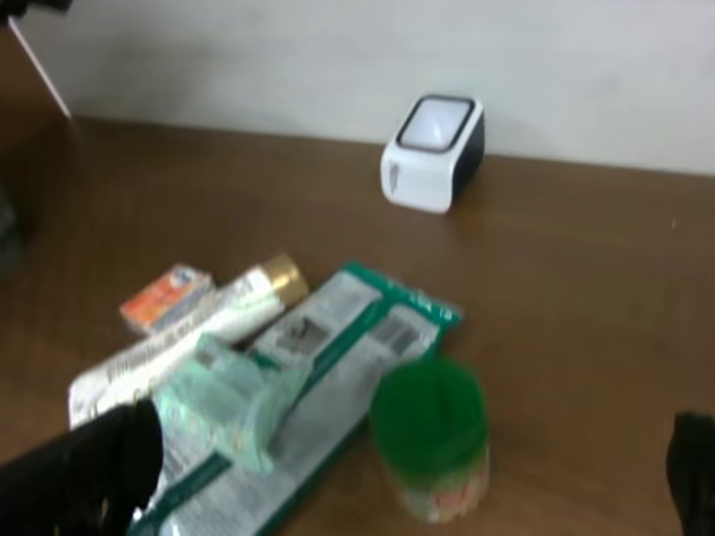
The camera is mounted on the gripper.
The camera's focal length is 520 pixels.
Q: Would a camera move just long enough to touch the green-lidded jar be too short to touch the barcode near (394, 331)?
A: yes
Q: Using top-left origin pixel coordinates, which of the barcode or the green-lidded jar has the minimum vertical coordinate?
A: the barcode
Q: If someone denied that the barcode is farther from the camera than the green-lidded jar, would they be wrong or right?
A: wrong
